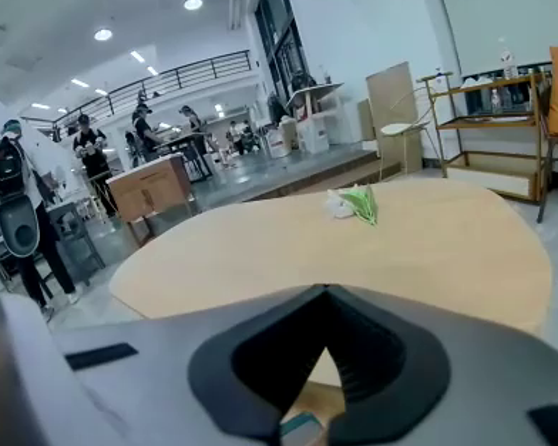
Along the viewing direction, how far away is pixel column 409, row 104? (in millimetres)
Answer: 1460 millimetres
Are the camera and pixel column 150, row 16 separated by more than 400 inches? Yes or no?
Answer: no
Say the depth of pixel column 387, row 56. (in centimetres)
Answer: 141.3 centimetres
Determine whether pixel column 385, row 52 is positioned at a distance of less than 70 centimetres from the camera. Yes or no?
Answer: no
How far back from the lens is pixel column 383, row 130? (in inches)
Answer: 56.4 inches
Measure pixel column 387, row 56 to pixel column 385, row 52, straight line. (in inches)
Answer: 2.2 inches
